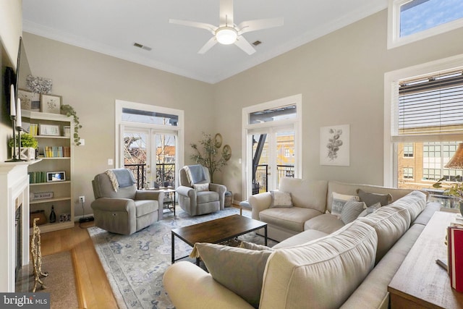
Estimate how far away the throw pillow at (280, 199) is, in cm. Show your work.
Edges: (271, 199), (291, 199)
Real size ≈ 33.0 cm
Apparent size = 291 − 271 = 20 px
Focal length ≈ 210 px
Distance = focal length × real size ÷ apparent size = 210 × 33.0 ÷ 20 = 346.5 cm
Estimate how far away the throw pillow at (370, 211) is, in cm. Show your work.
Edges: (357, 218), (381, 205)
Real size ≈ 32.4 cm
Apparent size = √((381 − 357)² + (218 − 205)²) = 27 px
Distance = focal length × real size ÷ apparent size = 210 × 32.4 ÷ 27 = 252.0 cm
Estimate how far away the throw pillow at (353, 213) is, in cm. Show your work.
Edges: (343, 223), (363, 202)
Real size ≈ 36.0 cm
Apparent size = √((363 − 343)² + (223 − 202)²) = 29 px
Distance = focal length × real size ÷ apparent size = 210 × 36.0 ÷ 29 = 260.7 cm
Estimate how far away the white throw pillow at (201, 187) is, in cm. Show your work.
Edges: (193, 187), (208, 186)
Real size ≈ 35.5 cm
Apparent size = √((208 − 193)² + (187 − 186)²) = 15 px
Distance = focal length × real size ÷ apparent size = 210 × 35.5 ÷ 15 = 497.0 cm
